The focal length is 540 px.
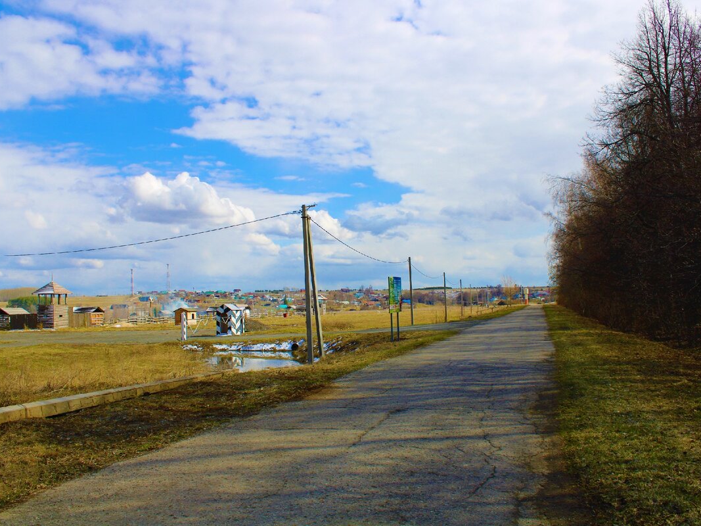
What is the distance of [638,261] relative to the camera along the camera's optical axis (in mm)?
14451

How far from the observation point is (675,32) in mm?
18048

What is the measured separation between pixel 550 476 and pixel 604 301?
27123mm

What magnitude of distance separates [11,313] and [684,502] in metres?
76.5

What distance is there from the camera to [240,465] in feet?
18.4

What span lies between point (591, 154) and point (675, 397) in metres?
15.1

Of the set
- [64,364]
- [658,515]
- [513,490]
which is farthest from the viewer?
[64,364]

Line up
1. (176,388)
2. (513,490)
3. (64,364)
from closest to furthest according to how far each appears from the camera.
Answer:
(513,490), (176,388), (64,364)

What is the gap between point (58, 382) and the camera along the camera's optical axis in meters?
11.7

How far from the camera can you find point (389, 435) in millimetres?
6724

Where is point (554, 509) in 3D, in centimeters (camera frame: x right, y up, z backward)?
(164, -198, -432)

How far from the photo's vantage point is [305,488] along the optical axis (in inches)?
190

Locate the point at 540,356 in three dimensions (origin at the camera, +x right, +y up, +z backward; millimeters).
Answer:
(5246, -2570, -14852)

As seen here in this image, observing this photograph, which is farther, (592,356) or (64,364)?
(64,364)

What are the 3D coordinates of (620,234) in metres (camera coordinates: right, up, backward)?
(9.78, 1.03, -19.46)

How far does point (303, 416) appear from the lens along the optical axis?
804 centimetres

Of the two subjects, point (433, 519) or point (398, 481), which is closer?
point (433, 519)

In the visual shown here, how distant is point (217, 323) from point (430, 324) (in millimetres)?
19128

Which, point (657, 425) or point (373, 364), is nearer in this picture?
point (657, 425)

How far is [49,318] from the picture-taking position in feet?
202

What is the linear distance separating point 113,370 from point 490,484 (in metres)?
14.1

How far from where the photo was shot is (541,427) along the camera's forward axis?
6.98 metres

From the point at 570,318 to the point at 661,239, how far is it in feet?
81.3
